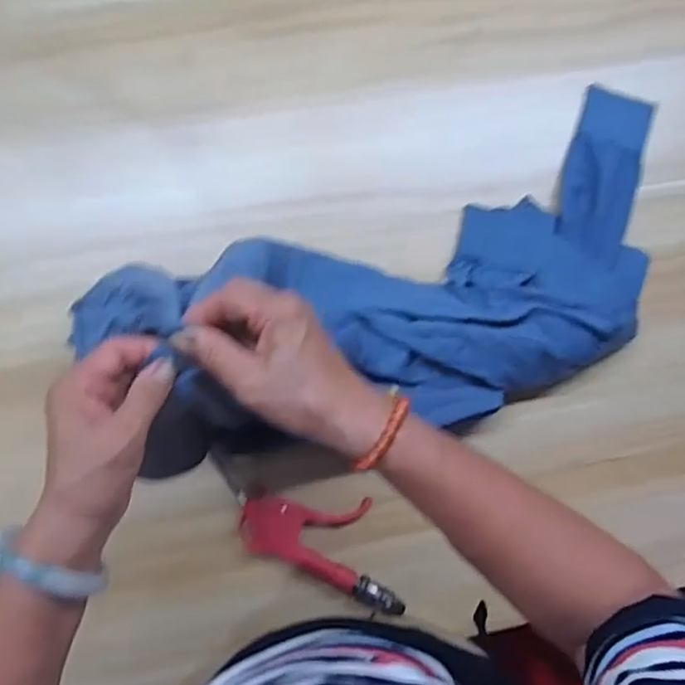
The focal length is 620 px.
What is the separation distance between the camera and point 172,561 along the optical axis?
581mm

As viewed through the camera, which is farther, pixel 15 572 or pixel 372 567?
pixel 372 567

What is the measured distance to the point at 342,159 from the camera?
709mm

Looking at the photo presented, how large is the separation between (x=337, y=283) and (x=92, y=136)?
281 millimetres

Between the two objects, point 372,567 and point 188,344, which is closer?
point 188,344

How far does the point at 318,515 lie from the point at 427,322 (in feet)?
0.704

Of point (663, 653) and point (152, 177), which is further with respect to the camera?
point (152, 177)

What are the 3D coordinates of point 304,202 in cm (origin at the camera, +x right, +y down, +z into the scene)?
(-4.3, -16.1, 71.2)

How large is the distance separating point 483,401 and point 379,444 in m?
0.268

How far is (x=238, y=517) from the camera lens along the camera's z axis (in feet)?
1.967

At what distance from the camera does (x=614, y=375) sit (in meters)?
0.675

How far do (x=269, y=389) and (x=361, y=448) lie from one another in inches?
2.49

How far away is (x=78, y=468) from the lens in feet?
1.120

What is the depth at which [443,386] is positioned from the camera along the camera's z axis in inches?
23.33

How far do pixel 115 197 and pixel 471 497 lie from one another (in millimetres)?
474

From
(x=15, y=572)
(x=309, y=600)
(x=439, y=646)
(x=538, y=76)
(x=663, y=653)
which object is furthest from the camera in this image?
(x=538, y=76)

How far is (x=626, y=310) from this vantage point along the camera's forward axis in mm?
636

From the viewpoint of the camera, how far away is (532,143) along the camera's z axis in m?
0.694

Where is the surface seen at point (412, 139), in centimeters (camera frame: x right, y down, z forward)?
(8.0, -23.2, 70.7)

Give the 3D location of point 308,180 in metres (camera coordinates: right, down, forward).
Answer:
(-0.039, -0.185, 0.707)

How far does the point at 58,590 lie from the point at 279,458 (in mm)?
273

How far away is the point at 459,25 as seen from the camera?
2.175ft

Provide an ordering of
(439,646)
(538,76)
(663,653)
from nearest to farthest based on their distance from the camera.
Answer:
(663,653), (439,646), (538,76)
